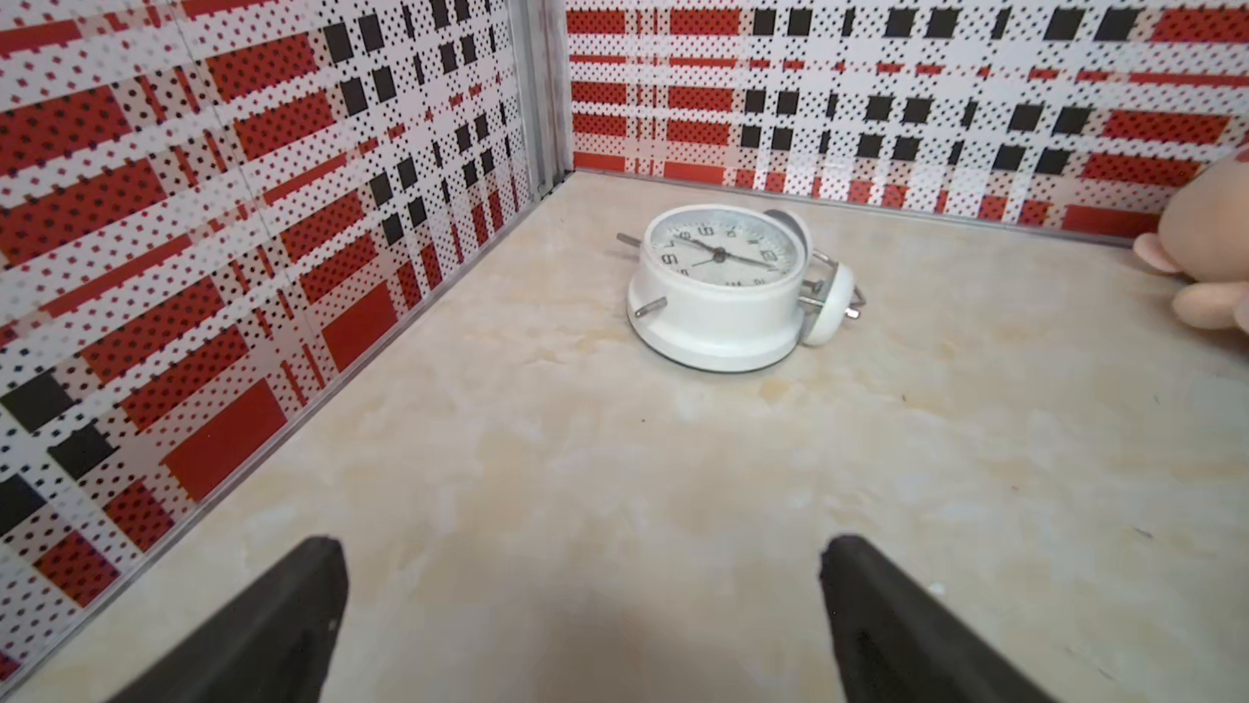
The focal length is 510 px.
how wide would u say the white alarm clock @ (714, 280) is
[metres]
approx. 0.131 m
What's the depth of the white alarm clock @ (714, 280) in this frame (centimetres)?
approx. 30.7 cm
